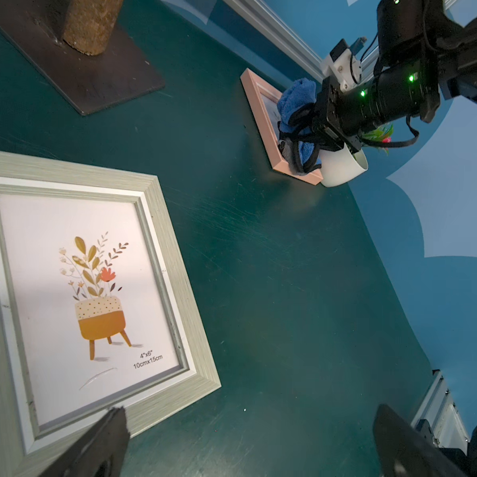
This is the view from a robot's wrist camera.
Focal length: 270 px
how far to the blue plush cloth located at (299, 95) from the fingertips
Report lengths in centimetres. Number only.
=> 44.5
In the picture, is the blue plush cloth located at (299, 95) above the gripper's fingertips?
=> yes
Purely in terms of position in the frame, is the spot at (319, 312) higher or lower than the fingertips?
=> higher
